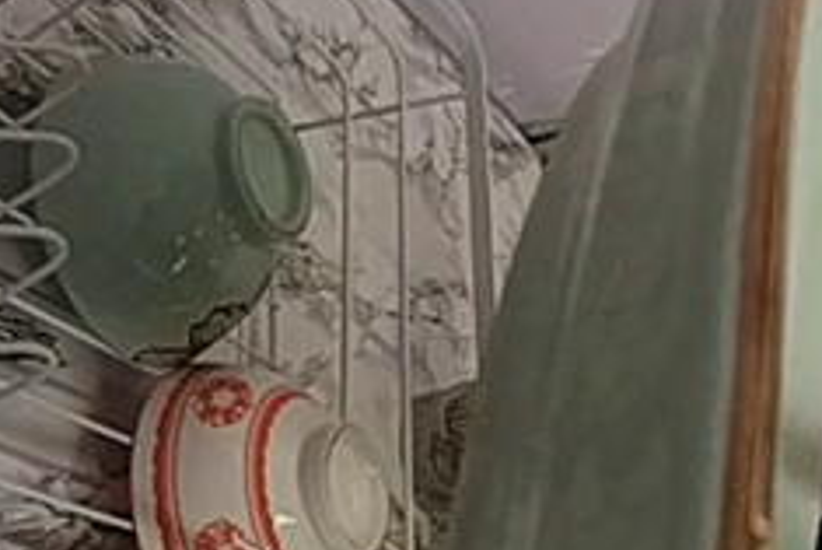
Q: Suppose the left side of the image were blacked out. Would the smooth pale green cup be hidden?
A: Yes.
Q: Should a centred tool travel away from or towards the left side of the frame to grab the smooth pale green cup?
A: Towards.
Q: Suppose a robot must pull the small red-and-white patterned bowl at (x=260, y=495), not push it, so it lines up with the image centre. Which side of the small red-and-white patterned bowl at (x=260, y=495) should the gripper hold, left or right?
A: Right.
